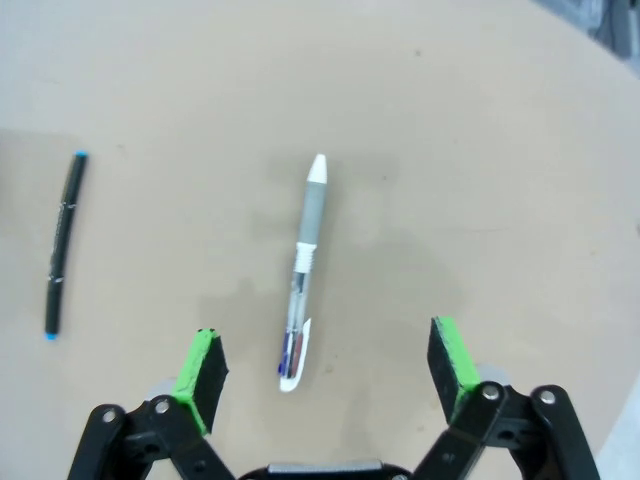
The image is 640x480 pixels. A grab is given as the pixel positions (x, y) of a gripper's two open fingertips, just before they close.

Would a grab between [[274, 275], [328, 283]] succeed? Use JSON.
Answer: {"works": true}

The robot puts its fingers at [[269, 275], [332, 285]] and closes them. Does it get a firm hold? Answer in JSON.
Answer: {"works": true}

